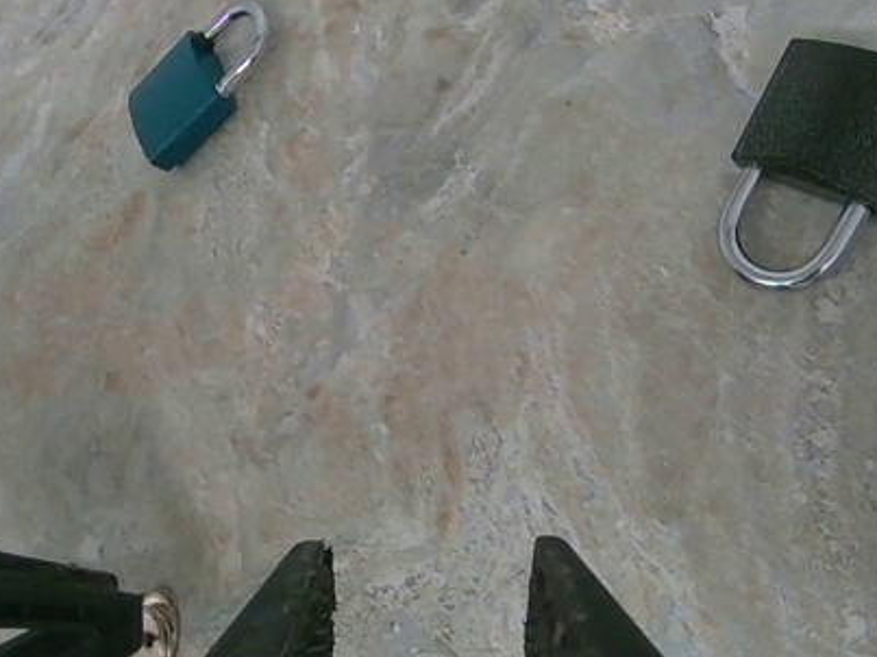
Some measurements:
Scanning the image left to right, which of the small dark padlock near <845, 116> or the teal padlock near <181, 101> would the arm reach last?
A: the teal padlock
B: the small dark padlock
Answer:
B
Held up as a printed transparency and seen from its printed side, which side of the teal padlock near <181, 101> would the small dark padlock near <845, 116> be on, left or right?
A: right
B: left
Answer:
A
